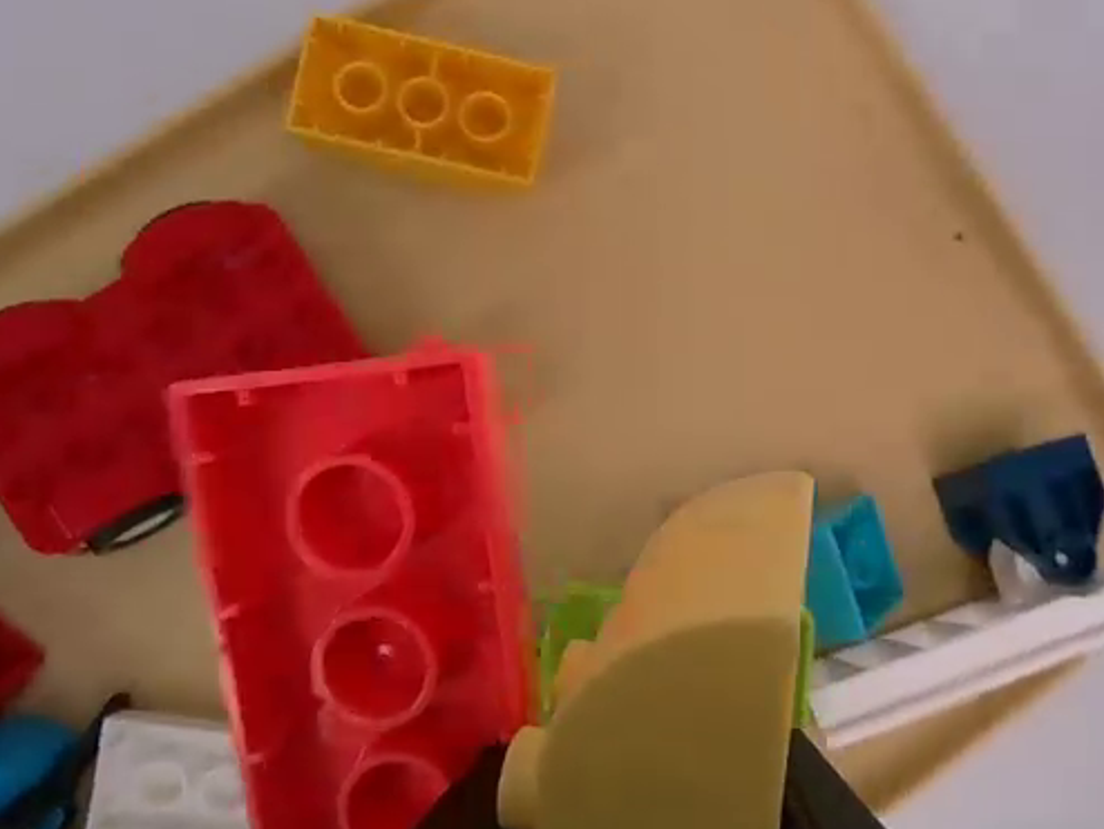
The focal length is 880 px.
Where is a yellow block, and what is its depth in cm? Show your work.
Location: (423, 99)
Edge pixels: (296, 72), (546, 135)
Size in the image = sqrt((546 - 296)^2 + (135 - 72)^2) = 258 px
Actual size: about 6.7 cm
Depth = focal length * actual size / size in the image = 880 * 6.7 / 258 = 22.9 cm
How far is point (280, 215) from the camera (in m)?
0.248
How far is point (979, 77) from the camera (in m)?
0.272
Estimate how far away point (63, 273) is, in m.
0.242
